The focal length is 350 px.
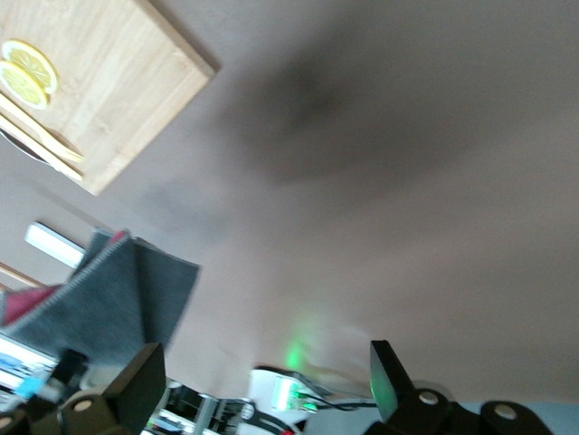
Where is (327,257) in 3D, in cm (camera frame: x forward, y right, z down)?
(53.3, 5.5, 5.9)

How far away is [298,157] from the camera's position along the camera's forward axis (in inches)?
15.89

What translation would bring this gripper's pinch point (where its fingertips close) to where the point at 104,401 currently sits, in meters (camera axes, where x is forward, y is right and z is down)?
(-0.052, -0.049, -0.001)

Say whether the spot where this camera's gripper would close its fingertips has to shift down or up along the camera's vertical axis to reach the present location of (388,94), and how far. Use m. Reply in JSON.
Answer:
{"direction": "up", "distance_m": 0.174}

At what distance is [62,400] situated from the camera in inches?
13.67

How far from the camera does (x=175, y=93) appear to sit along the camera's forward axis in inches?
14.54

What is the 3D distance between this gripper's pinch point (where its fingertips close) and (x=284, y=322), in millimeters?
606

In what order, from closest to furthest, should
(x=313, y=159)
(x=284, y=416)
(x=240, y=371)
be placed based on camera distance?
(x=313, y=159) → (x=284, y=416) → (x=240, y=371)

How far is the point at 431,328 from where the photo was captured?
606 mm

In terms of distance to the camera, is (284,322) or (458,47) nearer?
(458,47)

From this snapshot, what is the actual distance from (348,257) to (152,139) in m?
0.314

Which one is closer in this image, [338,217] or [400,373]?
[400,373]

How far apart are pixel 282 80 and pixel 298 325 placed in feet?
1.776

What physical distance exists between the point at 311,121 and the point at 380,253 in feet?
0.730

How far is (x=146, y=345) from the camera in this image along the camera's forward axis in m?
0.150

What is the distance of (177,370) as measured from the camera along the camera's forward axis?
4.358ft

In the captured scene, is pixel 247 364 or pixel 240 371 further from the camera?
pixel 240 371

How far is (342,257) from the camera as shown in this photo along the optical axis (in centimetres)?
52.3

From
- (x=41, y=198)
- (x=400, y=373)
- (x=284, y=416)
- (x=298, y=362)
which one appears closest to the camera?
(x=400, y=373)

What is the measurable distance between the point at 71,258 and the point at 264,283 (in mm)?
490

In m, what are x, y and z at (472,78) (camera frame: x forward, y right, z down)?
(0.290, 0.151, -0.117)

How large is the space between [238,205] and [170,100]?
0.171 meters

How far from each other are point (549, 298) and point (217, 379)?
111.3 cm

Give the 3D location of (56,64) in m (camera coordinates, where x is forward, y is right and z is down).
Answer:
(0.379, -0.257, -0.168)

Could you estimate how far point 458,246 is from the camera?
44.1 centimetres

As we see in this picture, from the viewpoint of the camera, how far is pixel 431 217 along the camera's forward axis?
41.8cm

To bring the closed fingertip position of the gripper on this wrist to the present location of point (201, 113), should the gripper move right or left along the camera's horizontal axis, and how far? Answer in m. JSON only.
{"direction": "left", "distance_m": 0.091}
